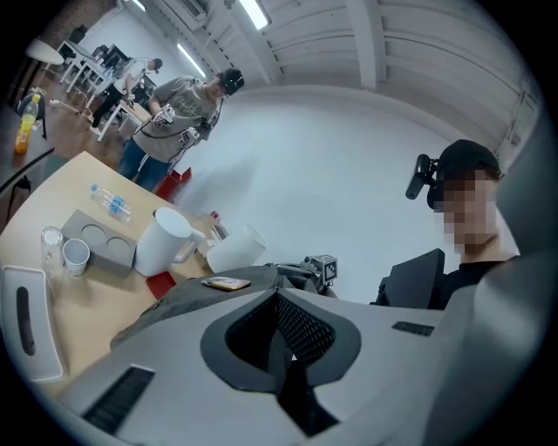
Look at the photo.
farther object (the spot at x=167, y=288 | the spot at x=367, y=148)	the spot at x=367, y=148
sensor-to-spot at x=249, y=197 distance	1.050 meters
the spot at x=275, y=118 observed depth	1.383 meters
d(the spot at x=367, y=148, the spot at x=213, y=260)	1.218 meters
the spot at x=169, y=272 distance from viewpoint	0.443 meters
